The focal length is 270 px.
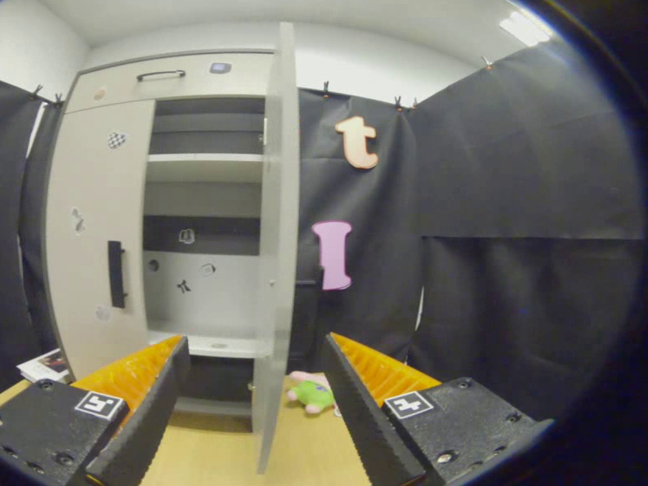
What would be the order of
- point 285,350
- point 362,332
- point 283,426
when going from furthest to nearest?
point 362,332 > point 283,426 > point 285,350

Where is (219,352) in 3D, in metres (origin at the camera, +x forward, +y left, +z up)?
(0.489, 0.212, -0.275)

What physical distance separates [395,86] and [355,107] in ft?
1.22

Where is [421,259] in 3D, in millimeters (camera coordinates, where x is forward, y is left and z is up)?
(1154, -456, -84)

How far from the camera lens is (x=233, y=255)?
0.74m

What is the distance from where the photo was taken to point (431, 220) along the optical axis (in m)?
1.09

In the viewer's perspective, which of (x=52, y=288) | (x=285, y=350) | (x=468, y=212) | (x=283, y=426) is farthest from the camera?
(x=468, y=212)

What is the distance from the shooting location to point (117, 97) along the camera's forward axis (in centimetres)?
34.8

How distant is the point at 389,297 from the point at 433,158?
2.376 feet

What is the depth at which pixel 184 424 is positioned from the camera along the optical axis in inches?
19.27

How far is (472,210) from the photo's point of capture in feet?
2.91

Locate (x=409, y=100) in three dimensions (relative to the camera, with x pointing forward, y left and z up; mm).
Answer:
(1182, -531, 853)

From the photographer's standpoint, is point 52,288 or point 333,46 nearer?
point 52,288

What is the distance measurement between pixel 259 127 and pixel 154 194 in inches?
14.99

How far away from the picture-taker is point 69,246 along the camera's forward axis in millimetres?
335

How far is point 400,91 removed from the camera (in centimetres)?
117.3

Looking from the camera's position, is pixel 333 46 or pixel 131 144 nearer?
pixel 131 144

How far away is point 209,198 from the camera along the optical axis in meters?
0.68

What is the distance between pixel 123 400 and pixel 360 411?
89 mm

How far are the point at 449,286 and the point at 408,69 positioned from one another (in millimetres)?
1378

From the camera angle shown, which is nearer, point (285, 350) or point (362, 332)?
point (285, 350)

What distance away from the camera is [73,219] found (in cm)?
33.4

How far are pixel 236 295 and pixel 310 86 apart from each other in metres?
1.09
